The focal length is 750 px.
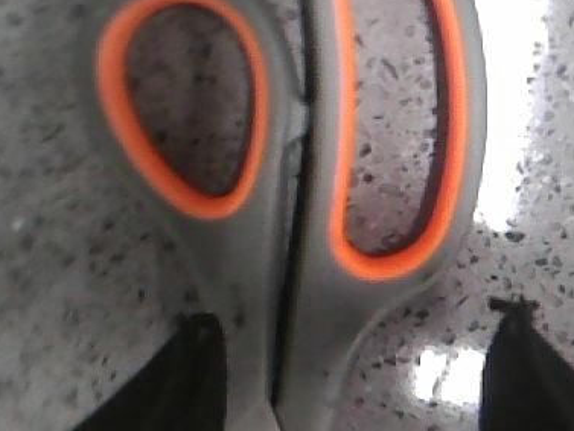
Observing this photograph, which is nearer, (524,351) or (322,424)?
(524,351)

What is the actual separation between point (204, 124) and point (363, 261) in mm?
42

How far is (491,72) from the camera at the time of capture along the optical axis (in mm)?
149

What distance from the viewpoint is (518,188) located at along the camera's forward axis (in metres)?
0.15

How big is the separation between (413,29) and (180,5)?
46 mm

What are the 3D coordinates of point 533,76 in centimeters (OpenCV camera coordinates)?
(5.0, -2.8, 14.9)

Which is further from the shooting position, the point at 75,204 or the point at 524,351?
the point at 75,204

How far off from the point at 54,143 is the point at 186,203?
3.1cm

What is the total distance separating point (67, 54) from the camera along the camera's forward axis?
0.15 meters

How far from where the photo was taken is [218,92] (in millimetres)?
152

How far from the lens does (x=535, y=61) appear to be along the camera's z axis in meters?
0.15

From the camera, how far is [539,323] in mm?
158

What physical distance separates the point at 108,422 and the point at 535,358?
2.09 inches

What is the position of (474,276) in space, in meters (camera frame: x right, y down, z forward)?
(0.040, 0.013, 0.157)

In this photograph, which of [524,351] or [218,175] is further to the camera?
[218,175]

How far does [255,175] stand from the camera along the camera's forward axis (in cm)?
14.5

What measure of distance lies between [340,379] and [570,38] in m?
0.08

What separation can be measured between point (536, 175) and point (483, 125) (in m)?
0.02

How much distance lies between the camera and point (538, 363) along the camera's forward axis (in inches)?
3.80

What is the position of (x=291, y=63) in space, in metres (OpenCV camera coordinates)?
(0.001, -0.029, 0.144)

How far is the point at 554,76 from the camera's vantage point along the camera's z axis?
148 mm
